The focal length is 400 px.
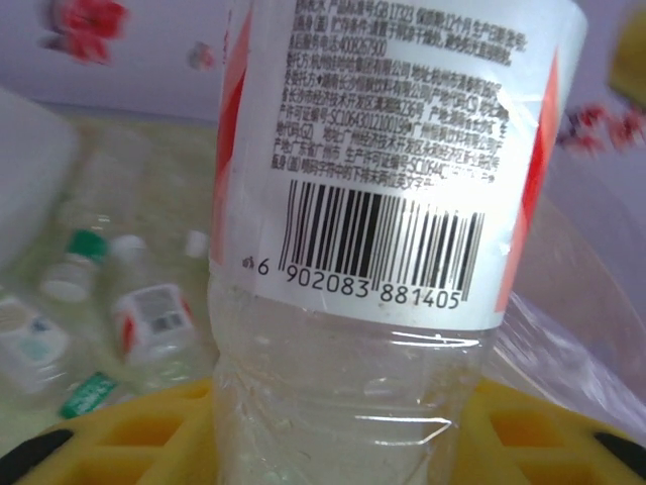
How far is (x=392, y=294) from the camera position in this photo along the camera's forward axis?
6.1 centimetres

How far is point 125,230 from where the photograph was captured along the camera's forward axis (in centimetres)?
45.3

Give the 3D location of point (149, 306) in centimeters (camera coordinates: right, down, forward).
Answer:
(-15.4, 5.7, 35.2)

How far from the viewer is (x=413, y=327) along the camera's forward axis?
0.06 metres

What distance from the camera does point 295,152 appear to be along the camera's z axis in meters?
0.06

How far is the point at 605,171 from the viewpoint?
65.2 cm

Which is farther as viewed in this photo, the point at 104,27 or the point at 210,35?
the point at 210,35

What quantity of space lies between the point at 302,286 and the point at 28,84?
60.1 centimetres

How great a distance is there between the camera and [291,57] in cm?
6.0

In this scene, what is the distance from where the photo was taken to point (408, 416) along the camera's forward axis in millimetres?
61

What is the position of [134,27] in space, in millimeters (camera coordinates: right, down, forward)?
(-243, -276, 506)

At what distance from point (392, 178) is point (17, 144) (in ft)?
1.32

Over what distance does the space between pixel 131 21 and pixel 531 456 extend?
0.60 meters

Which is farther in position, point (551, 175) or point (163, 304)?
point (551, 175)

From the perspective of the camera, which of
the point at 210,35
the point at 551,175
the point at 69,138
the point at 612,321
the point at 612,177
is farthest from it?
the point at 551,175

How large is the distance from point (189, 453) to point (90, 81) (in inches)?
24.07

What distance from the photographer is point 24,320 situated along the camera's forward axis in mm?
293

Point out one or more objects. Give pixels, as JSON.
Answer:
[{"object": "clear plastic bottle", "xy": [389, 192]}]
